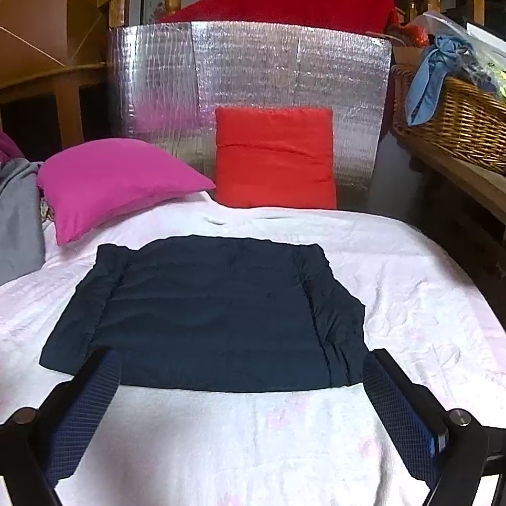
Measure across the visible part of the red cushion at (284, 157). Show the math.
Real size ≈ 39.2 cm
Edges: (215, 157), (333, 158)
Size in pixels = √((333 - 215)² + (158 - 157)²) = 118 px
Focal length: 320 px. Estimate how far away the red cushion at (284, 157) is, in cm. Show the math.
Depth = focal length × real size / size in pixels = 320 × 39.2 / 118 = 106.3 cm
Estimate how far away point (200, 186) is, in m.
0.774
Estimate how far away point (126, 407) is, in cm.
39.4
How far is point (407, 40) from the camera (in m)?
0.664
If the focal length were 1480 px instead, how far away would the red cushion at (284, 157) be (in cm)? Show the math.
Depth = focal length × real size / size in pixels = 1480 × 39.2 / 118 = 491.7 cm
